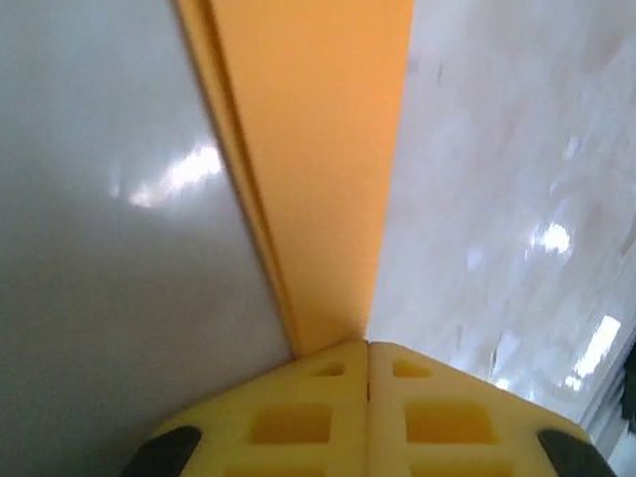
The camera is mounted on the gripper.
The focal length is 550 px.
- on the wrist cam picture how far up or down is the orange paper near (318, 85) from where the fingers aim
- up by 5.1 cm
- how far left or right do the fingers have to go to be in line with the orange paper near (318, 85)
- left by 0.7 cm
